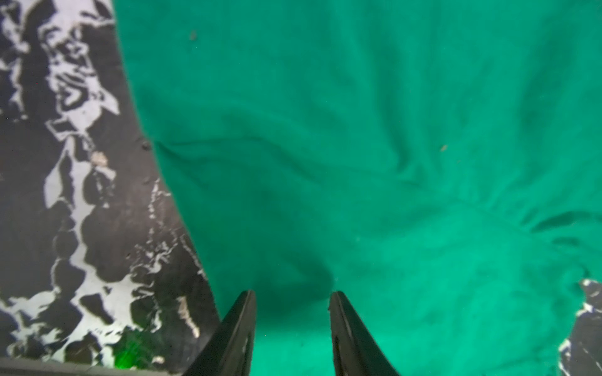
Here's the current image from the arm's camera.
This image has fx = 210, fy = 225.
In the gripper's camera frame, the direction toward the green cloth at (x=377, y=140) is up.
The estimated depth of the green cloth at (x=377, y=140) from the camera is 9.0 cm.
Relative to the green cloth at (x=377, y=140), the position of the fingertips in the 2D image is lower.
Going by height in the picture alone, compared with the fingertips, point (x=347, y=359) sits lower.
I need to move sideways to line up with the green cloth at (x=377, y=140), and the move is 3.5 cm right.
